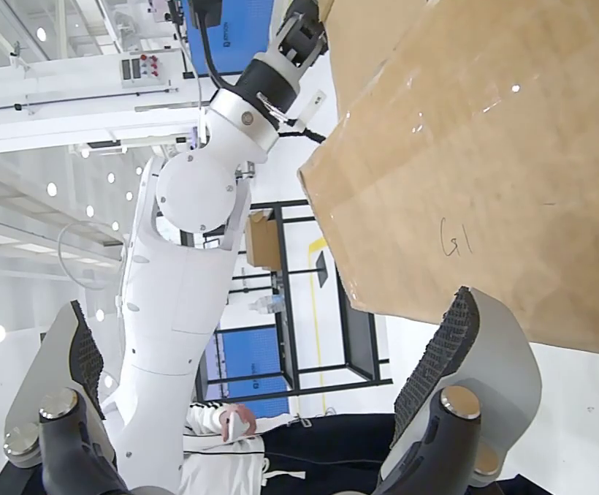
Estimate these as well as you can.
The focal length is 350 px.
What's the depth to the spot at pixel column 336, row 39, in inches? Roughly is fine. Say it as you would aloud.
Twelve inches.
please estimate depth for the spot at pixel column 97, row 82
I need it in inches. Roughly is fine. Say it as you would aloud.
One hundred twenty-one inches.
Please report the distance between the lens and the spot at pixel column 217, row 282. I need it in inches. Roughly is fine. Say it as you would aloud.
Thirteen inches.
Which of the spot at pixel column 162, row 276 or the spot at pixel column 173, row 68 is the shorter distance from the camera?
The spot at pixel column 162, row 276.
How far from the camera would you say the spot at pixel column 33, row 289 is, in inches? Roughly is fine. Say it as you would aloud.
One hundred ninety-six inches.
How long would a straight line from the spot at pixel column 97, row 82 to the spot at pixel column 162, row 276 be, in inches? Roughly is fine. Say it as you would aloud.
One hundred forty-one inches.
